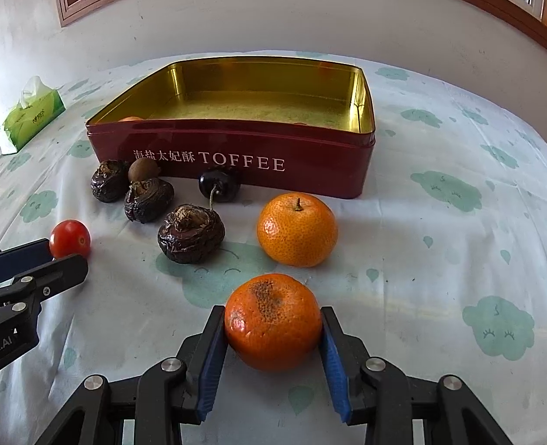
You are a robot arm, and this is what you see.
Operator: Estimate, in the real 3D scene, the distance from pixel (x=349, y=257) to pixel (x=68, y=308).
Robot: ~0.177 m.
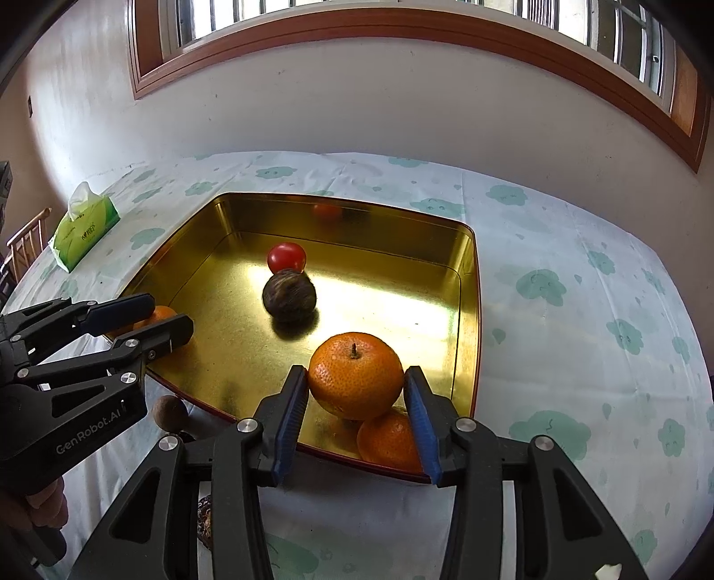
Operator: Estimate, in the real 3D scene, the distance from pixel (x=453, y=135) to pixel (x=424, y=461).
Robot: ~0.536 m.
